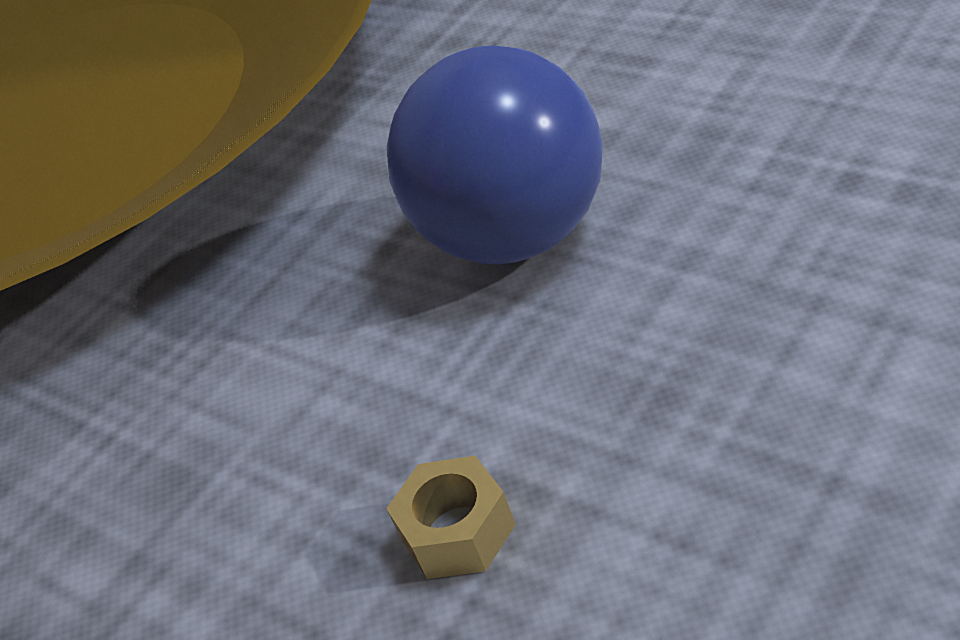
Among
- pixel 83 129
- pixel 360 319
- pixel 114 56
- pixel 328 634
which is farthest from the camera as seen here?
pixel 114 56

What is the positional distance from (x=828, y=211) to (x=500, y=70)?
0.214ft

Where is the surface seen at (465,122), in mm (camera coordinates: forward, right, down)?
(214, -2, -34)

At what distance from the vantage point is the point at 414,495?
0.193 meters

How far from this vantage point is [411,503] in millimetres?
192

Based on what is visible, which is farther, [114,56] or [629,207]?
[114,56]

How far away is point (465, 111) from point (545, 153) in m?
0.015

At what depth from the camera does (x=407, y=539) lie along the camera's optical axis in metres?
0.187

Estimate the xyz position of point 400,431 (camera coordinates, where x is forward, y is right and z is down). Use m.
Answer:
(0.216, -0.014, 0.019)

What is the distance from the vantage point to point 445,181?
0.709 ft

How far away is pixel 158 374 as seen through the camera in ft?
0.798

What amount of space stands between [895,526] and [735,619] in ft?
0.088

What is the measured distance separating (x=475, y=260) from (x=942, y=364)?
82 mm

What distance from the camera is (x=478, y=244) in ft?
0.730

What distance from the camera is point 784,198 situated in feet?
0.769

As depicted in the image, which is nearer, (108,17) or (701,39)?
(701,39)

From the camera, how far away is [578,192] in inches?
8.73
